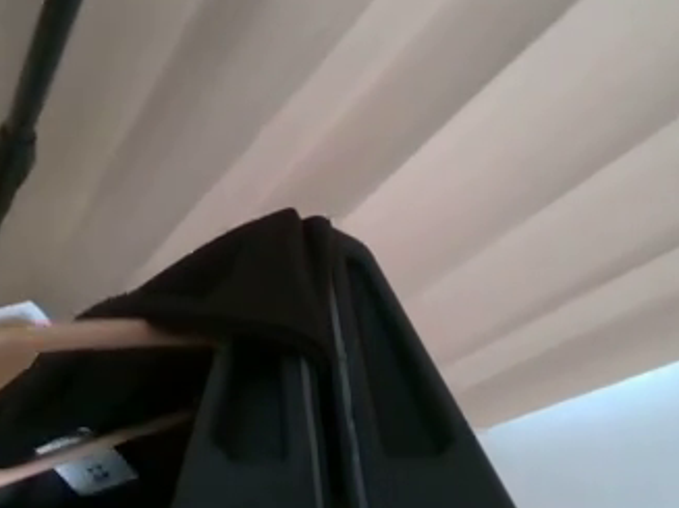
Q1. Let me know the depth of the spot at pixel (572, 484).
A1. About 118 cm.

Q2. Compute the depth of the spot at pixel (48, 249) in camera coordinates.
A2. About 106 cm.

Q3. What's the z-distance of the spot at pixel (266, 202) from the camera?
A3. About 90 cm.

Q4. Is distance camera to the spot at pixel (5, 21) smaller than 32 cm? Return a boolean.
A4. False

